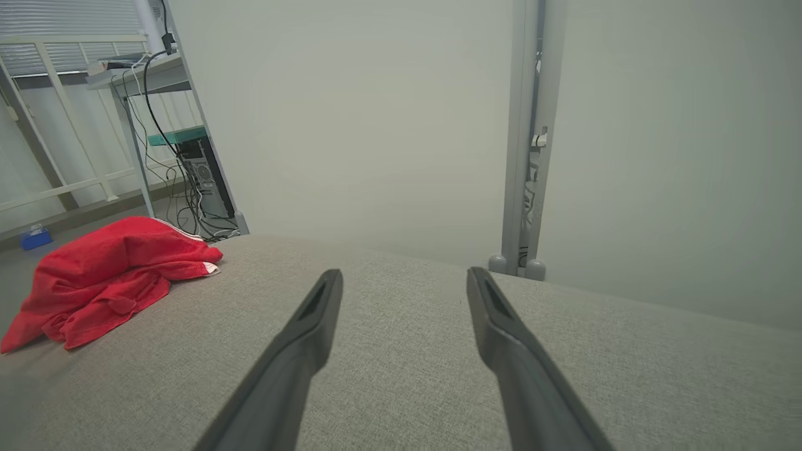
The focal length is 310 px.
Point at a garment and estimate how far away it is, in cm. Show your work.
Position in the image: (107, 276)
Edges: (76, 240), (122, 323)
Size in the image = sqrt((122 - 76)^2 + (323 - 240)^2) = 95 px
Real size ≈ 11.7 cm
Depth = focal length * real size / size in the image = 310 * 11.7 / 95 = 38.2 cm
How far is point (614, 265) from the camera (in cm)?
56.3
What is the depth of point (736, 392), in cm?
21.0
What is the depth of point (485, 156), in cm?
59.0
